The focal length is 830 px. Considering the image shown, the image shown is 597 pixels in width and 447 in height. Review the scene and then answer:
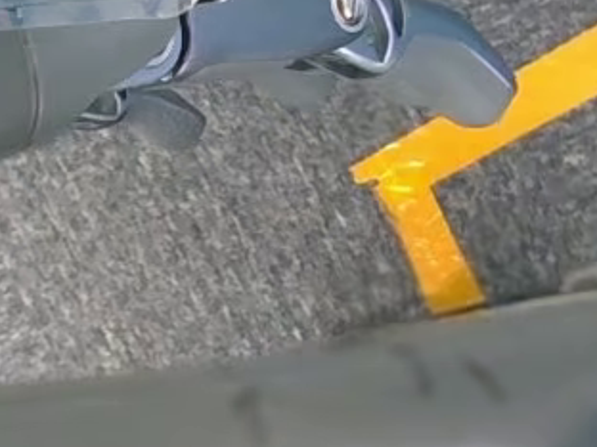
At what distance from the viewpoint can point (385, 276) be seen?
0.65 metres

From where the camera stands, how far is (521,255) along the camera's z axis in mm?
611

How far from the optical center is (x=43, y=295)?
2.430 ft

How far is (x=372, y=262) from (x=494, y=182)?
0.11m

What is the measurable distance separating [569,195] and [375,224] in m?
0.14

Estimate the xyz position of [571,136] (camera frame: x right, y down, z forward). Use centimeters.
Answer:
(19.0, -6.0, 58.6)

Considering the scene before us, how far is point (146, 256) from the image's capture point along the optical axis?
0.70 meters

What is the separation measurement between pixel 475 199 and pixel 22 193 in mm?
387

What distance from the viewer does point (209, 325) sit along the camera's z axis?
69.9cm

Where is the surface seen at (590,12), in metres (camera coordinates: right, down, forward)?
(0.196, -0.141, 0.569)

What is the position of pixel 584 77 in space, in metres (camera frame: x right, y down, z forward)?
(0.195, -0.099, 0.575)

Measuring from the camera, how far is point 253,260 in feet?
2.21

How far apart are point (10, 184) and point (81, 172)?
0.07 metres

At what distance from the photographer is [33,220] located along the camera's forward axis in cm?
72.8

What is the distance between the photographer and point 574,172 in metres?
0.59

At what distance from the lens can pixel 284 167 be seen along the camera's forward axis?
651 millimetres
